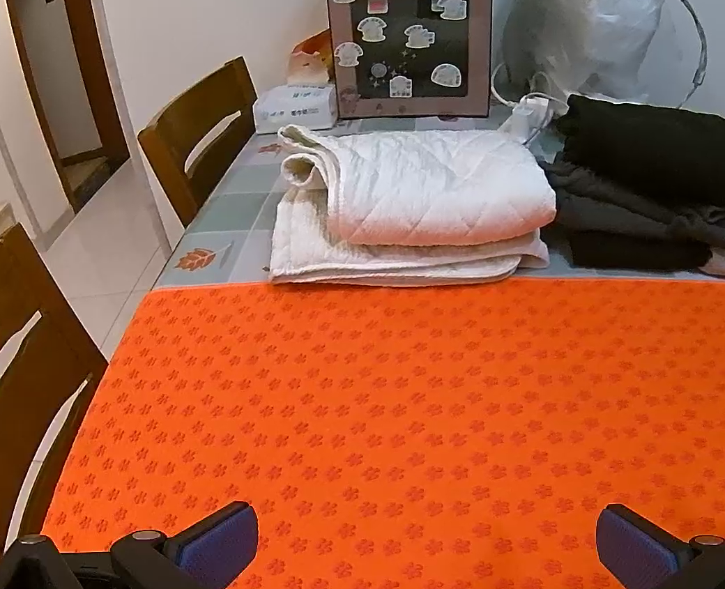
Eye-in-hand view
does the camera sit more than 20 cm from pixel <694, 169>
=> yep
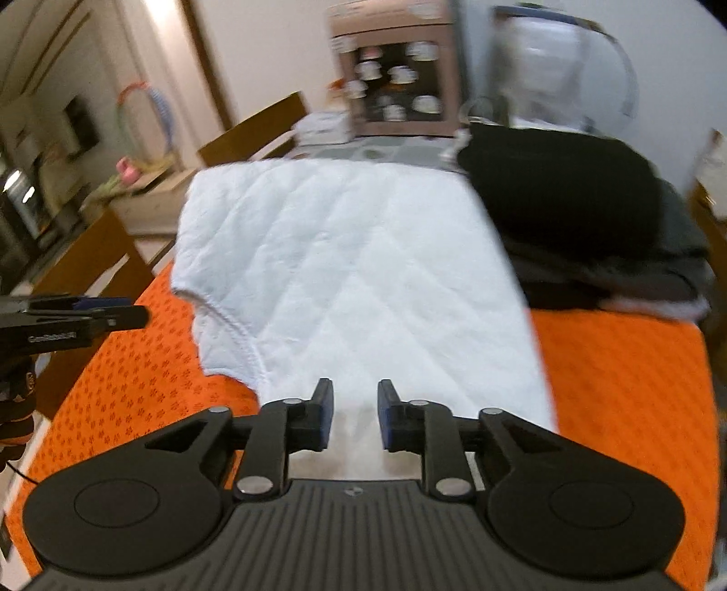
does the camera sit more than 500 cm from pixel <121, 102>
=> nope
